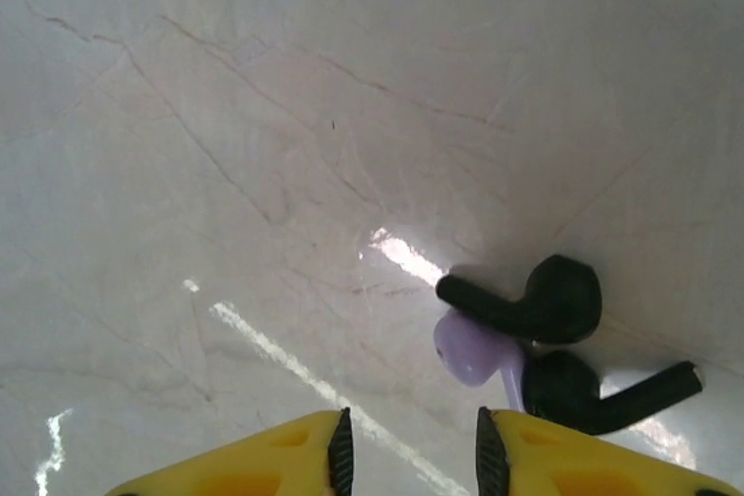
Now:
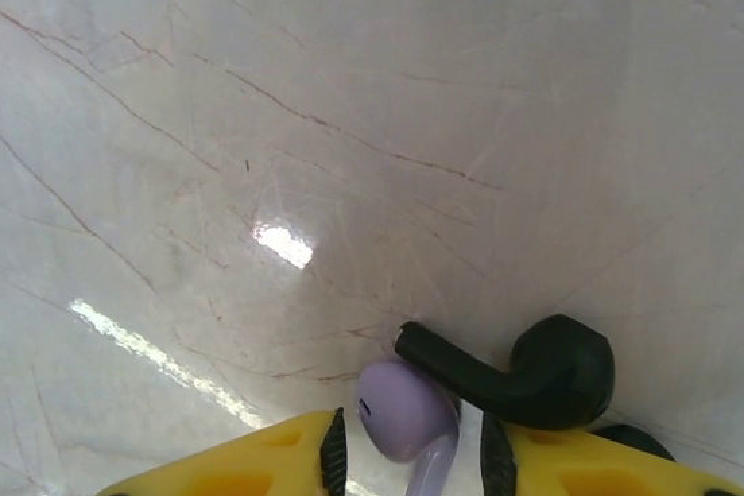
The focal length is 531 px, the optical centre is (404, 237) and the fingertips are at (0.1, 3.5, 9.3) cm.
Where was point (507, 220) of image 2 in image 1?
[520, 156]
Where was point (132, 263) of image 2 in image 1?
[256, 203]
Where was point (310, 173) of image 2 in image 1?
[376, 127]
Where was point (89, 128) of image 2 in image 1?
[231, 105]
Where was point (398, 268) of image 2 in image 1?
[441, 199]
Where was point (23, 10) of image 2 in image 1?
[194, 26]
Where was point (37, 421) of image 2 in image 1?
[191, 329]
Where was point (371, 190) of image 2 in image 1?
[419, 138]
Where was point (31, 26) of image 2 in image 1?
[199, 37]
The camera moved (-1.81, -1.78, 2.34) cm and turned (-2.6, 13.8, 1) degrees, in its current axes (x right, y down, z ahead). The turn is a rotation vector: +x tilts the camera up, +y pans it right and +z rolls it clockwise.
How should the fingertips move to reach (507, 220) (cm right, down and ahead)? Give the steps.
In image 1: (520, 156)
Lens distortion: small
Without the rotation = (520, 156) rotated by (2.6, -13.8, -1) degrees = (389, 132)
Parallax in x = 389 - 507 = -118 px
Pixels from centre = 389 - 404 = -15 px
Depth = (focal length * move right - pixels from centre * move ahead) / parallax = (531 * (-1.81) - (-15) * 2.34) / (-118) = (-961.11 - (-35.1)) / (-118) = -926.01 / (-118) = 7.8 cm
Right of the camera = (x - centre x) * depth / focal length = (507 - 404) * 7.8 / 531 = 1.5 cm
Down from the camera = (y - centre y) * depth / focal length = (220 - 237) * 7.8 / 531 = -0.2 cm
Offset = (right, down, depth) - fingertips = (1.5, -0.2, 7.8) - (0.1, 3.5, 9.3) = (1.4, -3.7, -1.5) cm
Between the fingers? no
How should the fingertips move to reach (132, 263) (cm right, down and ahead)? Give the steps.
In image 1: (256, 203)
Lens distortion: small
Without the rotation = (256, 203) rotated by (2.6, -13.8, -1) degrees = (103, 178)
Parallax in y = 178 - 263 = -85 px
Pixels from centre = 178 - 237 = -59 px
Depth = (focal length * move down - pixels from centre * move ahead) / parallax = (531 * (-1.78) - (-59) * 2.34) / (-85) = (-945.18 - (-138.06)) / (-85) = -807.12 / (-85) = 9.5 cm
Right of the camera = (x - centre x) * depth / focal length = (132 - 404) * 9.5 / 531 = -4.9 cm
Down from the camera = (y - centre y) * depth / focal length = (263 - 237) * 9.5 / 531 = 0.5 cm
Offset = (right, down, depth) - fingertips = (-4.9, 0.5, 9.5) - (0.1, 3.5, 9.3) = (-5.0, -3.0, 0.2) cm
Between the fingers? no
